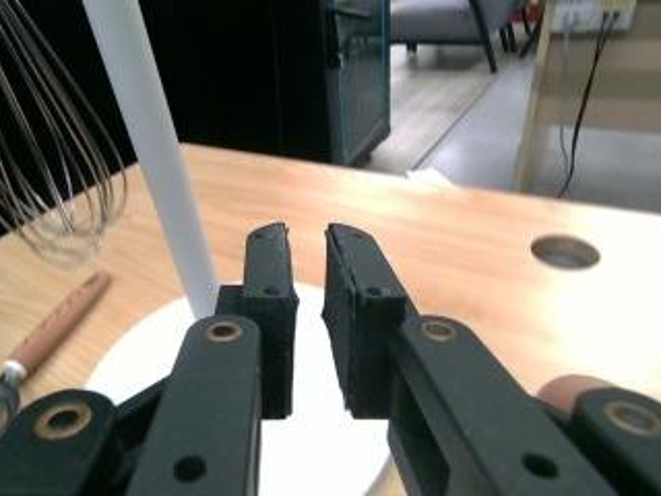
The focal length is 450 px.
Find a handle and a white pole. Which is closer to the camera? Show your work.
Handle: pixel (50, 331), depth ≈ 35.0 cm
White pole: pixel (137, 98), depth ≈ 17.6 cm
Depths: 17.6 < 35.0
Closer to the camera: white pole
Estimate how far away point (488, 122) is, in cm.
223.3
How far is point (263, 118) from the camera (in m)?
1.494
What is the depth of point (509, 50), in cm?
316.8
